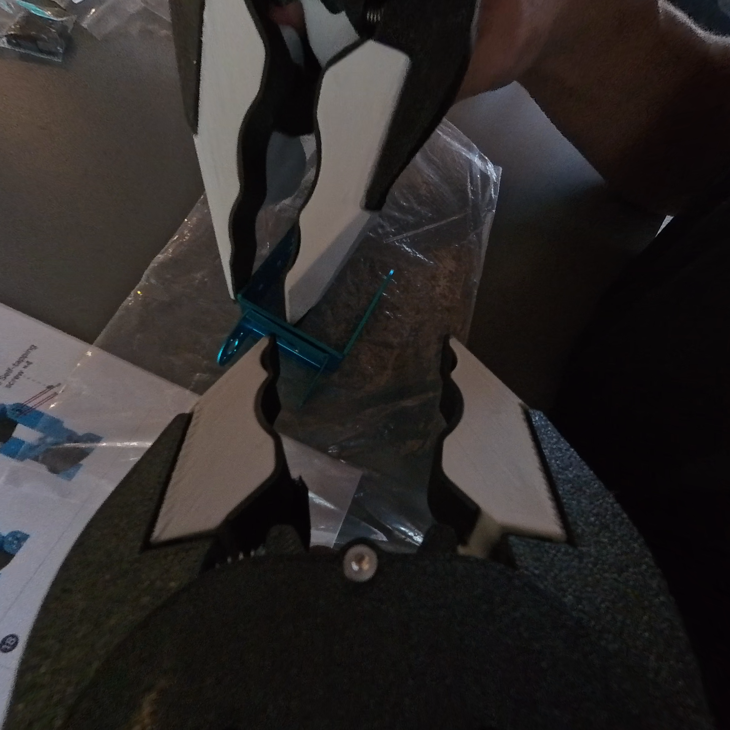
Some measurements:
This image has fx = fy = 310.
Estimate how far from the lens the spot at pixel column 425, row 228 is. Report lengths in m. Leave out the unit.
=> 0.209
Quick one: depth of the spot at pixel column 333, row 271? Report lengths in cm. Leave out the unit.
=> 12.4
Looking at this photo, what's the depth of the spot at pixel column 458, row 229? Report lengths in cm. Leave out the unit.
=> 21.7
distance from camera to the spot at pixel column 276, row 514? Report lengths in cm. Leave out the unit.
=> 7.2
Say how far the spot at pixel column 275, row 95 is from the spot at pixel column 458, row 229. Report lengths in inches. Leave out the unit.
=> 5.8
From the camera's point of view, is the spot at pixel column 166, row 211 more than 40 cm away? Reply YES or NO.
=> NO
